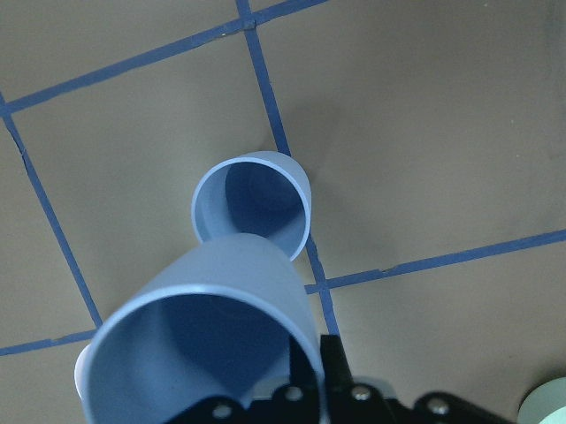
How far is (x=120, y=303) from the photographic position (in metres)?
0.417

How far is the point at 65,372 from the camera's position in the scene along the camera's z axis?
0.452 m

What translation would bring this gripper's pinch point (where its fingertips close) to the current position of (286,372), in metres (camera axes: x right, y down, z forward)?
(-0.011, 0.012, 0.018)

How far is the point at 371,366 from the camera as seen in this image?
0.398 m

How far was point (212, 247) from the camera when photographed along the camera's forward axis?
0.651 ft

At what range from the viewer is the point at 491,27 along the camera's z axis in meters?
0.303

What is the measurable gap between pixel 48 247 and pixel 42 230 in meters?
0.018

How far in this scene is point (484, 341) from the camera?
375 millimetres

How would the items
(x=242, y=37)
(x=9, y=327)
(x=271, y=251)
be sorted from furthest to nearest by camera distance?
(x=9, y=327) → (x=242, y=37) → (x=271, y=251)

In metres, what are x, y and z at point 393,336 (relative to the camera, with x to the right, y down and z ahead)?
(0.102, 0.116, 0.386)

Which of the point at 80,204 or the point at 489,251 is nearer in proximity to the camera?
the point at 489,251

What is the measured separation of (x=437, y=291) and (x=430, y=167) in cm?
11.3

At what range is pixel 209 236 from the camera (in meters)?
0.278

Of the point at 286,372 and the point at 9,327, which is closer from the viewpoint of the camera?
the point at 286,372

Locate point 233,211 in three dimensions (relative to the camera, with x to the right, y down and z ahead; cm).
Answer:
(-4.0, -0.2, 32.4)

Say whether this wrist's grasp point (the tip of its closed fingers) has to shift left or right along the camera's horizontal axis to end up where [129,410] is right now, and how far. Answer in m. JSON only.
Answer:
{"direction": "left", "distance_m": 0.071}

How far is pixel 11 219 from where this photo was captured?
405 millimetres

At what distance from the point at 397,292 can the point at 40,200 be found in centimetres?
34.9

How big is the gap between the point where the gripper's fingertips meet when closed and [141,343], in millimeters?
76

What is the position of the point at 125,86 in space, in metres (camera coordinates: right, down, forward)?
(-0.136, -0.109, 0.351)

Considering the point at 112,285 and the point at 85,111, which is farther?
the point at 112,285

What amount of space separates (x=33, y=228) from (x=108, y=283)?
0.091 metres

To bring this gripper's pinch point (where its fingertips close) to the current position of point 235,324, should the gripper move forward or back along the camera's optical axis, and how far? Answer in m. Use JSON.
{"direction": "forward", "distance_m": 0.062}

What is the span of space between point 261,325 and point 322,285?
0.170m

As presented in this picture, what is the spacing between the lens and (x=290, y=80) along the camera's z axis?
33.3cm

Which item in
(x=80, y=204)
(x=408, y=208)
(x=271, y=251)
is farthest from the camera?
(x=80, y=204)
